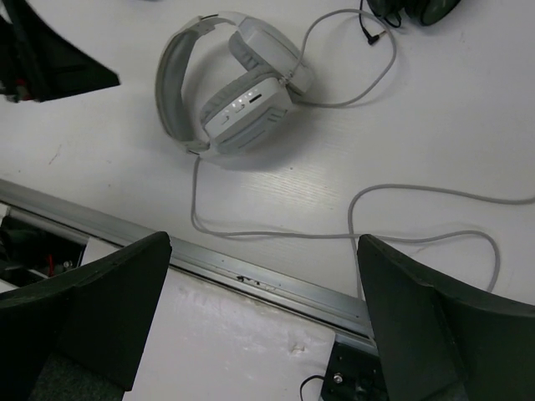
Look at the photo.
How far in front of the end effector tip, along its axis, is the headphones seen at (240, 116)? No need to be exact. 20 centimeters
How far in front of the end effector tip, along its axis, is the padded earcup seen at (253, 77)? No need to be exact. 23 centimeters
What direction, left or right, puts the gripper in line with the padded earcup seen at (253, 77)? Left
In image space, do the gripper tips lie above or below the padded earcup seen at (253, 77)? Below
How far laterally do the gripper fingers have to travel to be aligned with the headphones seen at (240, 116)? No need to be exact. Left 3 centimeters
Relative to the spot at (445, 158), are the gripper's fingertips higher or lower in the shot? Lower
